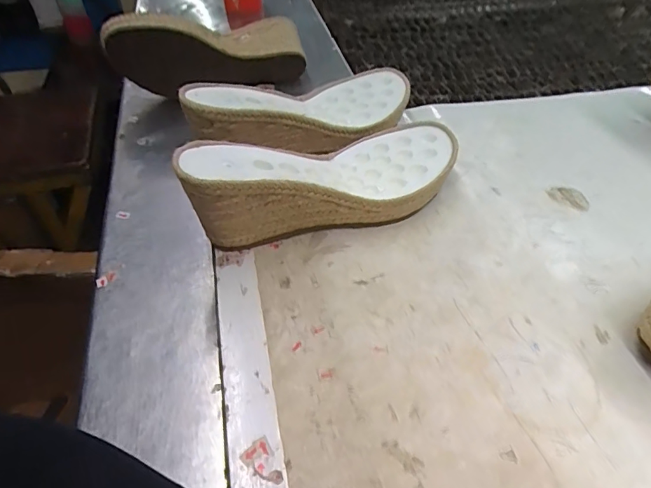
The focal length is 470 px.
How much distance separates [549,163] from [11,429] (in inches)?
16.75

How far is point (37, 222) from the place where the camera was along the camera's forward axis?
1.213 meters

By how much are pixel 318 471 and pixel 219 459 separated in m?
0.059

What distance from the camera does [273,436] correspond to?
23.9cm

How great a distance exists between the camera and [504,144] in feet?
1.435

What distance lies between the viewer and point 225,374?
25.8 cm

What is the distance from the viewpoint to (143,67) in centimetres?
49.1

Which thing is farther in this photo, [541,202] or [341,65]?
[341,65]

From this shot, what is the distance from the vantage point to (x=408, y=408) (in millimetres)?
251

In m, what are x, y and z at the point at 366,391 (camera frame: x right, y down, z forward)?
(0.023, 0.081, 0.258)

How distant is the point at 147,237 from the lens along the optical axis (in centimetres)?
36.7

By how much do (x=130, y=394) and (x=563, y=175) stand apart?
372mm

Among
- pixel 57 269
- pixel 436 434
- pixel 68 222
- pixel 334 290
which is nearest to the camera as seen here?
pixel 436 434

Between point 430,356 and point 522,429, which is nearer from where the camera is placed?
point 522,429

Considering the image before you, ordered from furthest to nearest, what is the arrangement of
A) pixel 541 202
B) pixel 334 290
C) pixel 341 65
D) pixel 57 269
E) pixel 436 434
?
pixel 57 269 → pixel 341 65 → pixel 541 202 → pixel 334 290 → pixel 436 434

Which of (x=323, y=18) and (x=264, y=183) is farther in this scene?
(x=323, y=18)

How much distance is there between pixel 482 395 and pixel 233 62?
0.413 m

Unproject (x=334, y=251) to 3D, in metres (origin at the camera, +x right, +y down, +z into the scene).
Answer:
(0.006, 0.005, 0.332)

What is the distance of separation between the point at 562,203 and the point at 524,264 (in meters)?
0.083

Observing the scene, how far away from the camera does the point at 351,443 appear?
0.237m

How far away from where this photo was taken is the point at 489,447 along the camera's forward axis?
0.237 metres

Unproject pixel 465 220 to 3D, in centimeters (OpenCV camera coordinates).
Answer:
(10.8, -1.8, 36.1)

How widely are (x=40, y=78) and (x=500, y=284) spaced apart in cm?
133.8
